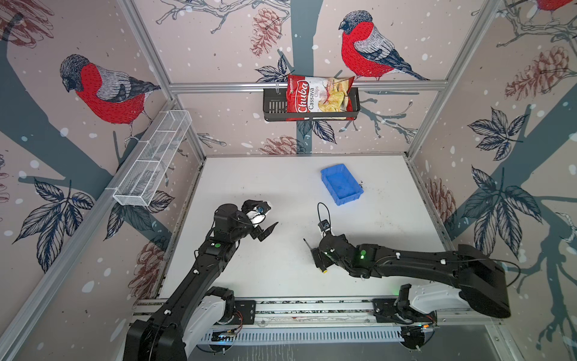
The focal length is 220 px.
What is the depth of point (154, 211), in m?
0.871
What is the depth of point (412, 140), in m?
1.206
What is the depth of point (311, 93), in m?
0.886
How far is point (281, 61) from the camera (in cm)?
89.7
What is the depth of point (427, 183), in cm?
111.9
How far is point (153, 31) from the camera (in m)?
0.795
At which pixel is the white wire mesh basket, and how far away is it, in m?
(137, 187), 0.708 m
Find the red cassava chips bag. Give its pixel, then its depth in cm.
(304, 94), 89.2 cm
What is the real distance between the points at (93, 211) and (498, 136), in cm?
123.8
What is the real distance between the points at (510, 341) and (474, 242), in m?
0.306
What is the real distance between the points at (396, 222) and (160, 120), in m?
1.082
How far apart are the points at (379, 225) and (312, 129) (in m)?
0.577
